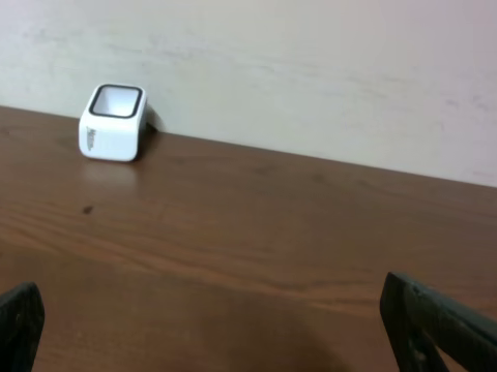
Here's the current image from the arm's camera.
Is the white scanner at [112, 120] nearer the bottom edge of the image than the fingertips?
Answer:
No.
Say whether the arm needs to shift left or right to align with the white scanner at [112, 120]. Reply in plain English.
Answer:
Relative to my fingers, the white scanner at [112, 120] is on my left.
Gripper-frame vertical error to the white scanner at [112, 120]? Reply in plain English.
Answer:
The TCP, moving up or down in gripper coordinates to center on the white scanner at [112, 120], needs to go 1.7 inches down.
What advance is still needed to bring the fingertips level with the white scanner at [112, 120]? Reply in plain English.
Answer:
The axial distance from the jaws to the white scanner at [112, 120] is 15.6 inches.
